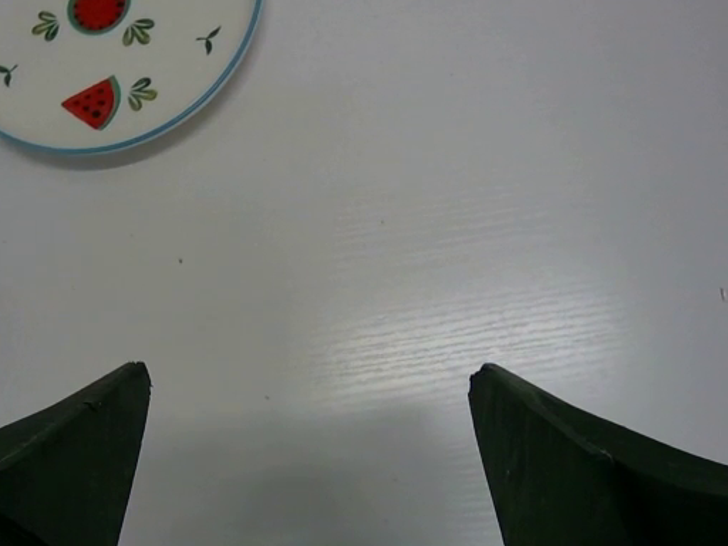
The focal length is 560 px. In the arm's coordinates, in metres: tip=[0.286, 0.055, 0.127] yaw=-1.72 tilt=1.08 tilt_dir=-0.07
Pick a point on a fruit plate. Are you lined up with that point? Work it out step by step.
Fruit plate: at (78, 50)
Spot straight below the gripper: (350, 396)
Error right in the picture ≈ -0.167 m
Error up in the picture ≈ 0.216 m
Picture right, in the arm's axes = (cos(yaw), sin(yaw)) = (cos(-1.72), sin(-1.72)) = (-0.149, -0.989)
Picture up, in the arm's axes = (-sin(yaw), cos(yaw)) = (0.989, -0.149)
Move = error right · picture right + error up · picture up = -0.167 · (-0.149, -0.989) + 0.216 · (0.989, -0.149) = (0.239, 0.133) m
New position = tip + move = (0.286, 0.055) + (0.239, 0.133) = (0.525, 0.188) m
Length of the move = √(0.239² + 0.133²) = 0.274 m
Lined up (within 0.02 m)? 0.274 ≥ 0.02, so no
